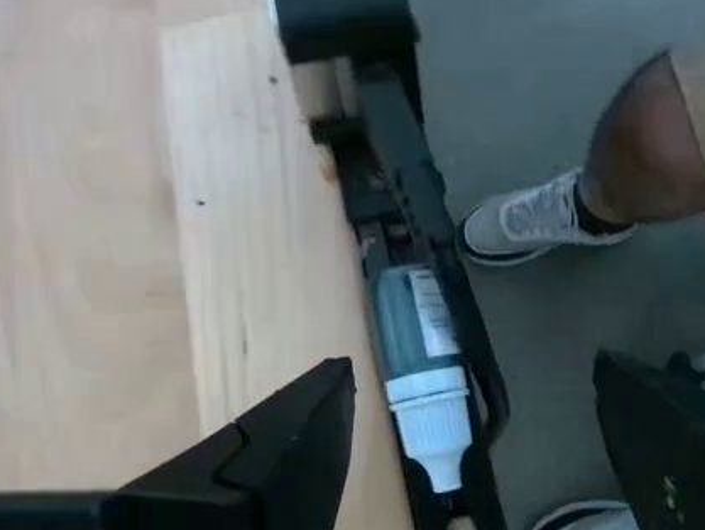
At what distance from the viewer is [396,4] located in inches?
3.89

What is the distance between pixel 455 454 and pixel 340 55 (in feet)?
0.271

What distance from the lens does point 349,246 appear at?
0.141m

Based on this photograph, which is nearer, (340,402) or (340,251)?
(340,402)

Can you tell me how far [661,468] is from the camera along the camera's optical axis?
0.252 ft

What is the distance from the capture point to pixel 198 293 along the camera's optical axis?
146 mm

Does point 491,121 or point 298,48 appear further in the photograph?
point 491,121

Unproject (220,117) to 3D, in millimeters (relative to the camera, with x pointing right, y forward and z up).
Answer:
(-36, 159, 41)

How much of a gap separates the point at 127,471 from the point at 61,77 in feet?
0.378

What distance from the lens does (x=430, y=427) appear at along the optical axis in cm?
11.2

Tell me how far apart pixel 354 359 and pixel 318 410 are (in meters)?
0.051

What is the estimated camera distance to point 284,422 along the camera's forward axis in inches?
3.03

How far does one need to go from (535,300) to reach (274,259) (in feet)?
1.722

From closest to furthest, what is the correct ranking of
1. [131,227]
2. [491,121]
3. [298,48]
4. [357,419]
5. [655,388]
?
[655,388]
[298,48]
[357,419]
[131,227]
[491,121]

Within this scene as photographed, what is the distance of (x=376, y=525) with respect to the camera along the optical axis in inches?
4.81

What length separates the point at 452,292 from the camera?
105 mm

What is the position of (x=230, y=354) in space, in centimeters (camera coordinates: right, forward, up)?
(-2.9, 14.0, -2.2)

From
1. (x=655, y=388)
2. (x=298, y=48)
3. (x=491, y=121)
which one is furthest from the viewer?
(x=491, y=121)

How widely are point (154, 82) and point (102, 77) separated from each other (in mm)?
17

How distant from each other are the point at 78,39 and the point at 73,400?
10.7 cm

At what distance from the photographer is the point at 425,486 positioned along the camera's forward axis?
0.115 metres

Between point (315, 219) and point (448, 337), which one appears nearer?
point (448, 337)

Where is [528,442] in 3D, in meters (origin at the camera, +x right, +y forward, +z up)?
(0.192, 0.575, -0.194)
